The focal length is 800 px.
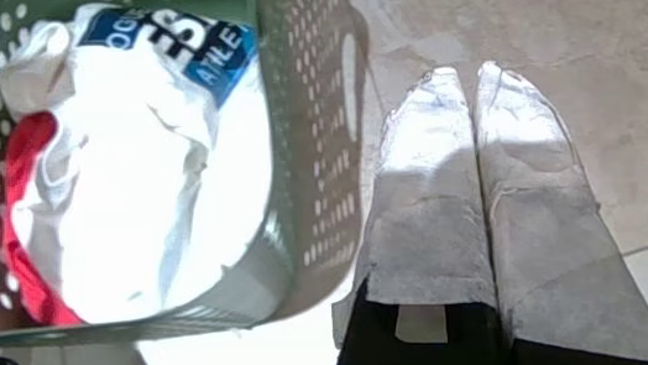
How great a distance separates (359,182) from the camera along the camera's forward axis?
0.741 meters

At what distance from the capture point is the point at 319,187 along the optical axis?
2.440 feet

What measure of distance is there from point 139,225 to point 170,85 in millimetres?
108

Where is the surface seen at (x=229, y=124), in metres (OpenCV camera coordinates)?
(-0.071, -0.046, 0.618)

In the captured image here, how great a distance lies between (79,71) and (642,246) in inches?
19.63

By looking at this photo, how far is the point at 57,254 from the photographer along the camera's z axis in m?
0.636

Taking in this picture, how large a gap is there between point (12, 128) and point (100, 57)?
0.334 ft

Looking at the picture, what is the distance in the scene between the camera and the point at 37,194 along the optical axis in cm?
64.4

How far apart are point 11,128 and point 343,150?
11.07 inches

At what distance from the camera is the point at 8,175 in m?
0.659

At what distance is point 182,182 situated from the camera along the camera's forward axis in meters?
0.588

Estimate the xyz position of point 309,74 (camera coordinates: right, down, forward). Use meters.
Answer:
(-0.013, -0.105, 0.770)

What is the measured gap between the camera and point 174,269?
2.005ft

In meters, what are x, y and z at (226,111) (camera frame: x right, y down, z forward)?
(-0.075, -0.057, 0.634)

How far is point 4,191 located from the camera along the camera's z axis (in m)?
0.662

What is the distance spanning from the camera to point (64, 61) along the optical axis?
66.5cm
